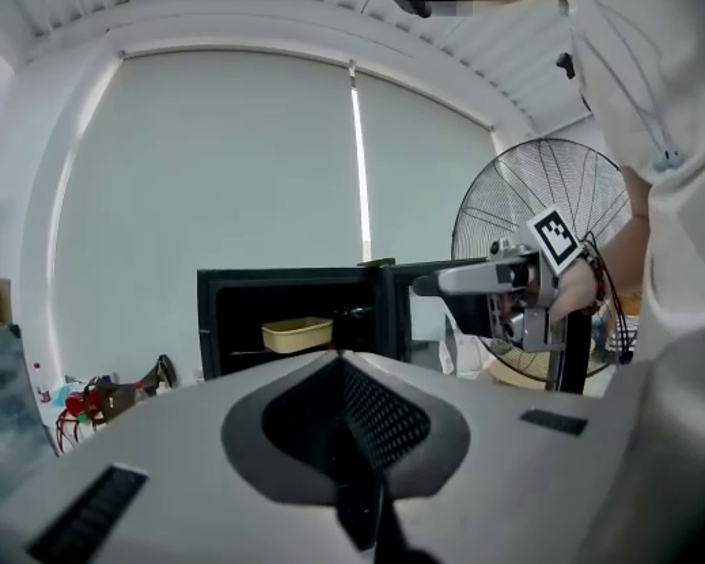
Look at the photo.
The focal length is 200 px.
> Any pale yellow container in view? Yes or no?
yes
